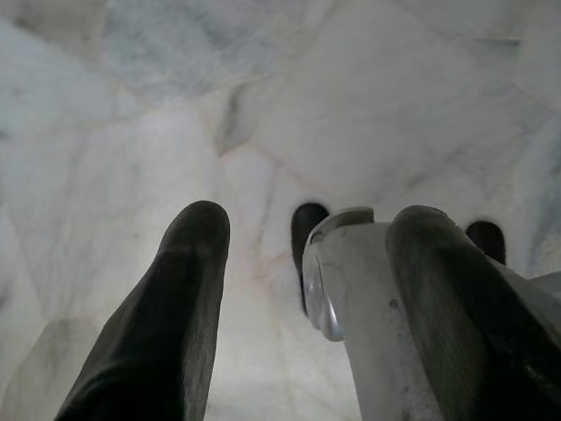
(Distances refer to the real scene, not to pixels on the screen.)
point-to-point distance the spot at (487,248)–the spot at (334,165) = 11.2 in
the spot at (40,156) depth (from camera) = 24.1 in
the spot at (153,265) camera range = 2.8 in
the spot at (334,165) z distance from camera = 23.3 in
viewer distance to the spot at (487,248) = 23.1 in
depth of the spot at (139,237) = 24.5 in
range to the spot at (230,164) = 23.7 in
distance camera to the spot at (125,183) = 24.1 in
